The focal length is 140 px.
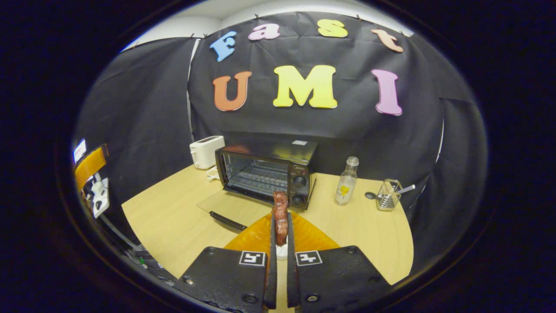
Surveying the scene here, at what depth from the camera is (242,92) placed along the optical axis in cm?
75.4

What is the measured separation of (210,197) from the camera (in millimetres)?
506

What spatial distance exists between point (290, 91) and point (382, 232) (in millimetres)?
837

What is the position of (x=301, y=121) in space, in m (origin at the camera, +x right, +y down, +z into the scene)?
(0.124, -0.236, 0.730)

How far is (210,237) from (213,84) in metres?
0.989

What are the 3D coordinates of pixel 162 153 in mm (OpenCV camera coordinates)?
(-955, -56, 848)

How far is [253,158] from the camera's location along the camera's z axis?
0.429m

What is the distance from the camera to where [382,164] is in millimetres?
630

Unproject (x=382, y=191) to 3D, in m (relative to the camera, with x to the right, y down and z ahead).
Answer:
(0.402, 0.140, 0.420)

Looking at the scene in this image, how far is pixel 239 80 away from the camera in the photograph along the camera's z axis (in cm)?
72.1

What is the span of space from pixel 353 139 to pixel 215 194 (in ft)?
2.416

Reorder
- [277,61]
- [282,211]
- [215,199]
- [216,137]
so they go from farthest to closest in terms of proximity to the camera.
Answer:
[216,137], [277,61], [215,199], [282,211]

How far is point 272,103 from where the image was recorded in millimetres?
739

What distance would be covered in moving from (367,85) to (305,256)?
824mm

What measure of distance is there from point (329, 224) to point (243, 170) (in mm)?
437

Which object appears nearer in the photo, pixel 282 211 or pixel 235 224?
pixel 282 211

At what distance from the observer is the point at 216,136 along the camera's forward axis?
2.845 feet

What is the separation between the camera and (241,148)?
19.51 inches

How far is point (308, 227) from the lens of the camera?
0.107 meters

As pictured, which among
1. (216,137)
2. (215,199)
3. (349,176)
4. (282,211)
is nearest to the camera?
(282,211)

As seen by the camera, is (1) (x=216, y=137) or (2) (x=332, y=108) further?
(1) (x=216, y=137)

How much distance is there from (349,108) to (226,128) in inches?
30.39

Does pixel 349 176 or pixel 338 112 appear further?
pixel 338 112
